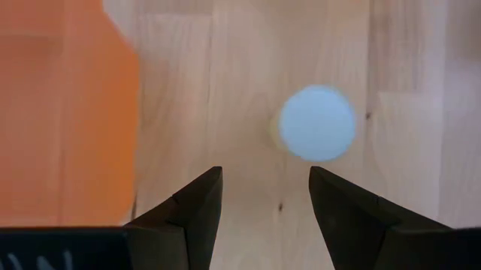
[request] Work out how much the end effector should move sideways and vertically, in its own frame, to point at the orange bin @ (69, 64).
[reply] 11.5 cm left, 4.7 cm up
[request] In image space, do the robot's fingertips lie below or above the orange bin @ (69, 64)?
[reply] below
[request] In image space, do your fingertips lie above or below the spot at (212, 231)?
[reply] above
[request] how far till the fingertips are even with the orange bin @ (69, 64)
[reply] about 5.5 cm
